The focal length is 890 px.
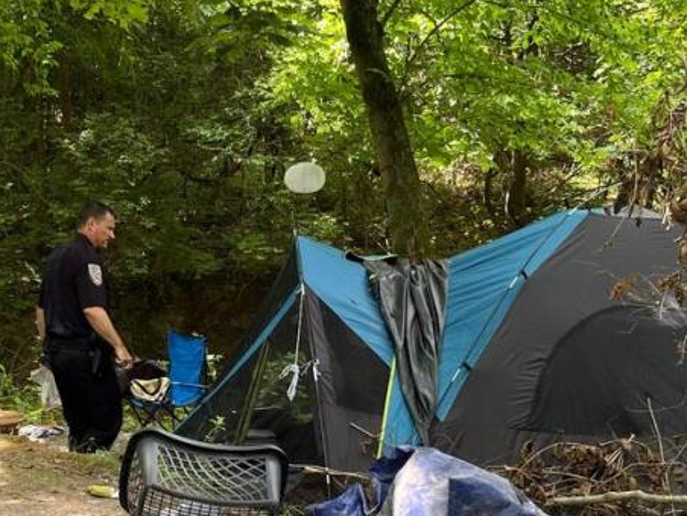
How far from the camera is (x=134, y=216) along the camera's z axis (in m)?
11.3

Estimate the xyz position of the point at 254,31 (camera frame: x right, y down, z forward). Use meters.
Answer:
(-0.35, -0.86, 3.49)

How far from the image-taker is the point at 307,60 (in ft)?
31.0

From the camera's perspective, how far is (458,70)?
8.83 m

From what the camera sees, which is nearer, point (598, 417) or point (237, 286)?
point (598, 417)

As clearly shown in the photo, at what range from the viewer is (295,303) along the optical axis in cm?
540

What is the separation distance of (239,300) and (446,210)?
334 cm

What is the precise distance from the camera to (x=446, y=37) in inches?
345

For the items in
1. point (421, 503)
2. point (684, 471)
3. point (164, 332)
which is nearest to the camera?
point (421, 503)

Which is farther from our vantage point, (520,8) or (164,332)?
(164,332)

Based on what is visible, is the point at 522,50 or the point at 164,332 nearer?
the point at 522,50

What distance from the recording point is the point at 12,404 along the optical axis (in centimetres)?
817

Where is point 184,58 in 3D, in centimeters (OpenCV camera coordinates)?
(-212, -260, 1190)

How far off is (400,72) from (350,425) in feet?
14.3

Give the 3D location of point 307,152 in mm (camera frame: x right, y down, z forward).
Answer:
(-519, -1413, 12441)

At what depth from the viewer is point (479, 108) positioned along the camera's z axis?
9071mm

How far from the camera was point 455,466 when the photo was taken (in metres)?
3.97

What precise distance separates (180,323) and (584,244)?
26.2 feet

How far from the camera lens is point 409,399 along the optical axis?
5311 millimetres

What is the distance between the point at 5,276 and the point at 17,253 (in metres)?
0.35

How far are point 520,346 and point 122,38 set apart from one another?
255 inches

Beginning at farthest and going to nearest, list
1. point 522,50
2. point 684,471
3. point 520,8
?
point 522,50 → point 520,8 → point 684,471

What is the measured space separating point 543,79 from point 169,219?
16.5 feet
